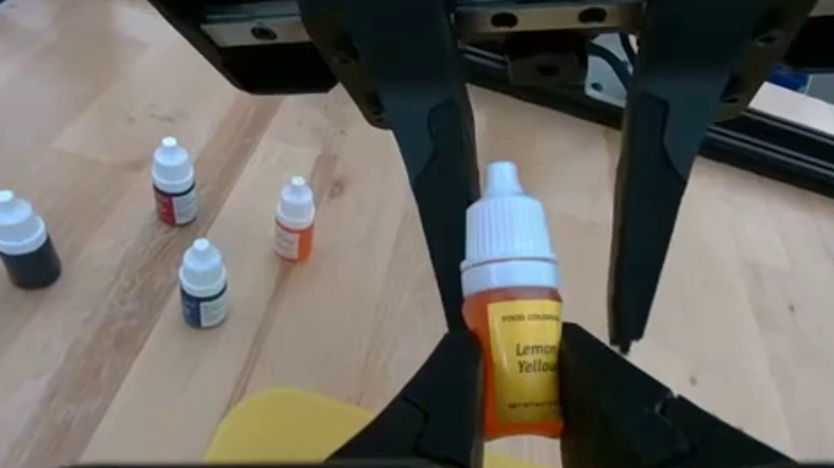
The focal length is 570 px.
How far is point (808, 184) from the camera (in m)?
0.479
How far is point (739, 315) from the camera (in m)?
0.356
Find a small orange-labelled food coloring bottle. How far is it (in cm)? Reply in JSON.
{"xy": [511, 274], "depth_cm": 10.0}
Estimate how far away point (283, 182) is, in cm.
32.0
